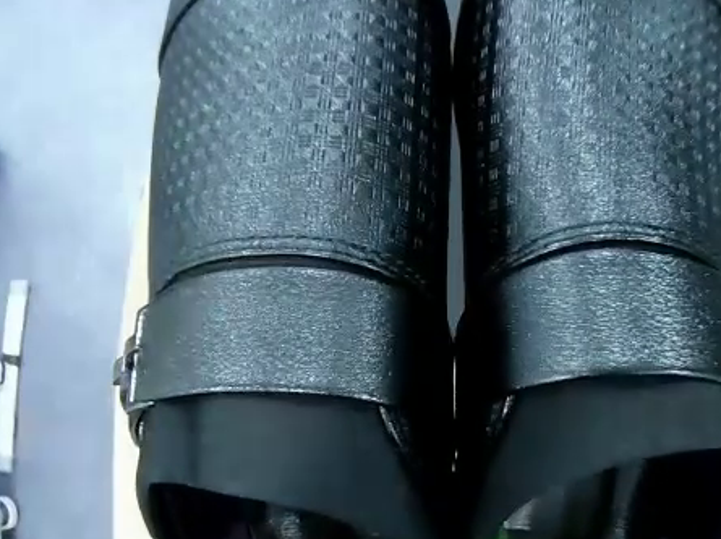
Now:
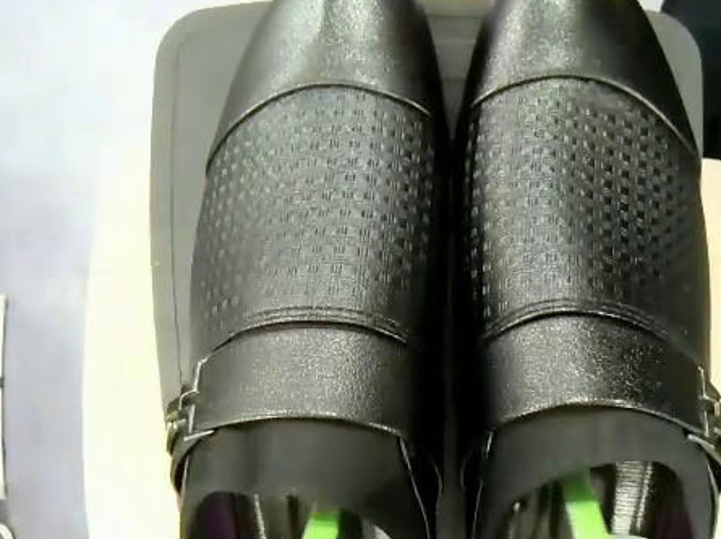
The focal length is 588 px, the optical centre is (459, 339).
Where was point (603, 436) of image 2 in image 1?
moved
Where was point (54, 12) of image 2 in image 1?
[87, 28]
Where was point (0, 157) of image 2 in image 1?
[31, 157]
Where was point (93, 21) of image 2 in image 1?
[124, 38]
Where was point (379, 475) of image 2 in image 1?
on the gripper
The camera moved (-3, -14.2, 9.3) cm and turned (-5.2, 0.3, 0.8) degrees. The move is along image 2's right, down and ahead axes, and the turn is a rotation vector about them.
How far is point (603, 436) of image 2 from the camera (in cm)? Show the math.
Same point in image 1: it moved, so can't triangulate
Depth ~ 11.6 cm
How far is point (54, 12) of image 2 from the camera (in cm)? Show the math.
Same point in image 1: (87, 28)
Lens distortion: too large to triangulate
Depth ~ 118.4 cm
